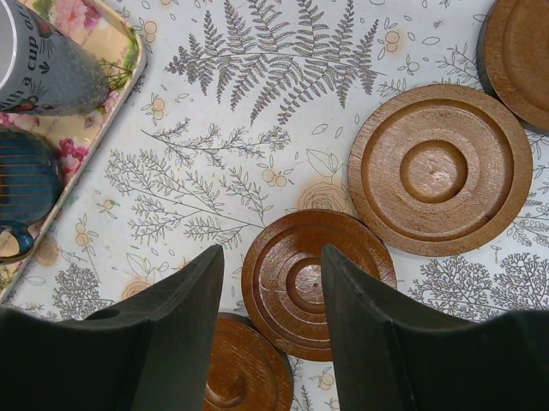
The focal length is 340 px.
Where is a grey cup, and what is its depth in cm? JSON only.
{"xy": [50, 77], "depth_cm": 20.5}
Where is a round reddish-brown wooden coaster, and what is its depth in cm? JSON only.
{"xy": [280, 270], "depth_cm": 24.4}
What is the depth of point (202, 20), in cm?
25.1
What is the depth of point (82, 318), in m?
0.30
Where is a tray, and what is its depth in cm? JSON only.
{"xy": [98, 29], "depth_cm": 26.7}
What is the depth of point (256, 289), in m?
0.25
